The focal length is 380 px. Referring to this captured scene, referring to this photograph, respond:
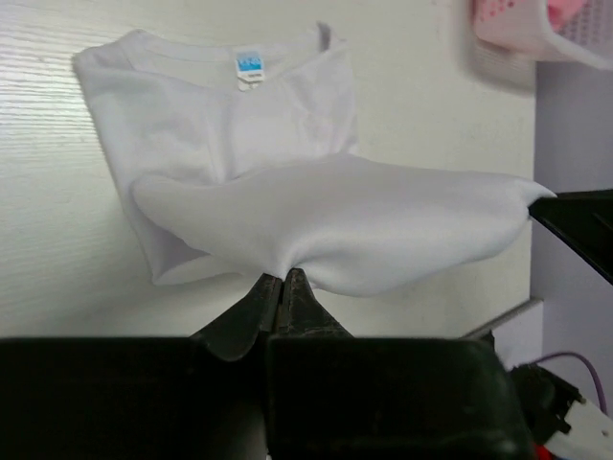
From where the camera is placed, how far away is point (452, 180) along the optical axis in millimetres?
222

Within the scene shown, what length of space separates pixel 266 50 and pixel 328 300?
0.256 metres

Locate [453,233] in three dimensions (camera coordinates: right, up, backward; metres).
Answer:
(0.076, 0.000, -0.184)

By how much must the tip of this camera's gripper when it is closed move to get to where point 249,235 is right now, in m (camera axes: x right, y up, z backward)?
(-0.015, 0.016, -0.007)

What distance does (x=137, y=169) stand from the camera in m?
0.284

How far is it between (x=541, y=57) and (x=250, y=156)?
19.00 inches

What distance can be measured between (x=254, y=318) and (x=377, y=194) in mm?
120

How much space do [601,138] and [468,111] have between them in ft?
0.896

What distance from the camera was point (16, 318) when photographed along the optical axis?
25.2cm

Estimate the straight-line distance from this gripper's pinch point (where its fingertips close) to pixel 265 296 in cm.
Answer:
4.1

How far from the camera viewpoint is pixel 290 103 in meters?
0.354

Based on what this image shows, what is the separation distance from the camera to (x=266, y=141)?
34.4cm

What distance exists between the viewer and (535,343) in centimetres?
72.7

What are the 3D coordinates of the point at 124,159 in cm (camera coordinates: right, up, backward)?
(-13.0, 5.5, -27.8)

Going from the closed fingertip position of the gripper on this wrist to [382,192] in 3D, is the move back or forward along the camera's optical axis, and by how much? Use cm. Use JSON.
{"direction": "forward", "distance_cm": 4.6}

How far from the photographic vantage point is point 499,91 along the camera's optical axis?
1.823 feet

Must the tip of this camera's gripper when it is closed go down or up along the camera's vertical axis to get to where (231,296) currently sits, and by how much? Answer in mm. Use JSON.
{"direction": "down", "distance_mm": 41}

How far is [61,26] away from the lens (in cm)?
24.7

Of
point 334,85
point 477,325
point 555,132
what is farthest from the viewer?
point 555,132

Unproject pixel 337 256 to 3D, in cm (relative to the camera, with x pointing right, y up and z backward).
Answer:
(1.5, -0.9, -15.1)

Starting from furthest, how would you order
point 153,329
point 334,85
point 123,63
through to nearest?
point 334,85 > point 153,329 > point 123,63

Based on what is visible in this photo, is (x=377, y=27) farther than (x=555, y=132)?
No

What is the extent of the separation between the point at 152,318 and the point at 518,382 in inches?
17.65

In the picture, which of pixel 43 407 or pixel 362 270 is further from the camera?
pixel 362 270

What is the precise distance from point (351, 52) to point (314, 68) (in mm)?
53

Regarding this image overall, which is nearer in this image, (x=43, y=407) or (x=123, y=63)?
(x=43, y=407)

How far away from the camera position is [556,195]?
251 mm
